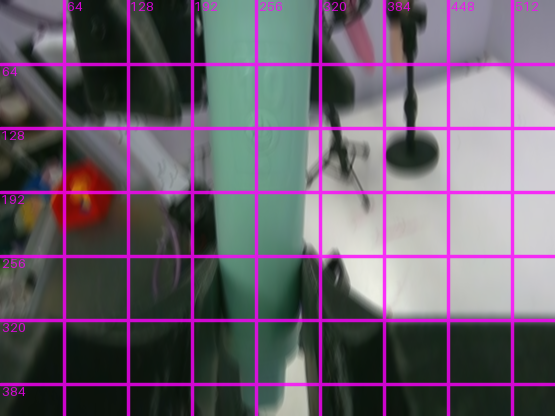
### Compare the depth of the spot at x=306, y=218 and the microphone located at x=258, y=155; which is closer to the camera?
The microphone located at x=258, y=155

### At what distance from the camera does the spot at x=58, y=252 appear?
88.6 cm

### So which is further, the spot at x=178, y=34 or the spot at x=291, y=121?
The spot at x=178, y=34

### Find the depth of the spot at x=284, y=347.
13.3 cm

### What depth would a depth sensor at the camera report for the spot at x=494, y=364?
3.1 cm

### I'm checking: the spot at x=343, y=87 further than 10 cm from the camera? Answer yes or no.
Yes

